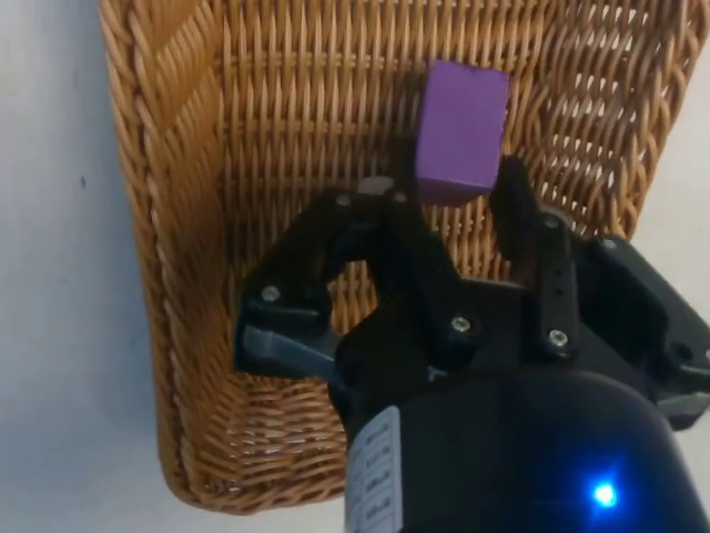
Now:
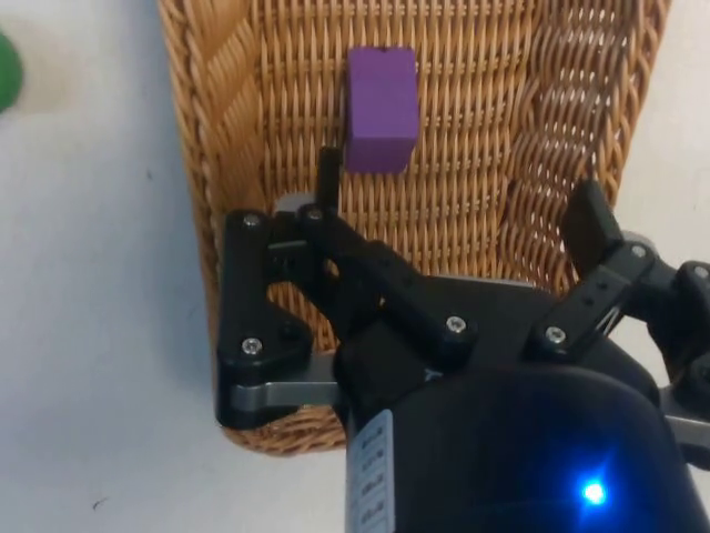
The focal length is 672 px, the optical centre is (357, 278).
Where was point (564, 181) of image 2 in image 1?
[573, 204]
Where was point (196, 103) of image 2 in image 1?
[141, 106]
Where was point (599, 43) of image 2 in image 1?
[626, 49]
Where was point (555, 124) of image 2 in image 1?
[566, 139]
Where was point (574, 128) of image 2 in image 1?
[589, 145]
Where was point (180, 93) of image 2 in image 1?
[120, 93]
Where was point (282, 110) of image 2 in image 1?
[247, 111]
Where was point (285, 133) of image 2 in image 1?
[250, 138]
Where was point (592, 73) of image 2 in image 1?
[616, 83]
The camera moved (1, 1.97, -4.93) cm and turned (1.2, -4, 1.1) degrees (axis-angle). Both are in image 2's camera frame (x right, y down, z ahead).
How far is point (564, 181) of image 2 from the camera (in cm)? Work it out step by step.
In image 1: (573, 204)
Lens distortion: small
Without the rotation = (573, 204) rotated by (-1.2, 4, -1.1) degrees = (624, 212)
Parallax in x = 624 - 564 = 60 px
Pixels from centre = 624 - 357 = 267 px
Depth = (focal length · move right - pixels from centre · move ahead) / parallax = (672 · 1 - 267 · (-4.93)) / 60 = (672 - (-1316.31)) / 60 = 1988.31 / 60 = 33.1 cm
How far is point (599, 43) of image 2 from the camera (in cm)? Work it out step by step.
In image 1: (626, 49)
Lens distortion: small
Without the rotation = (626, 49) rotated by (-1.2, 4, -1.1) degrees = (675, 52)
Parallax in x = 675 - 599 = 76 px
Pixels from centre = 675 - 357 = 318 px
Depth = (focal length · move right - pixels from centre · move ahead) / parallax = (672 · 1 - 318 · (-4.93)) / 76 = (672 - (-1567.74)) / 76 = 2239.74 / 76 = 29.5 cm
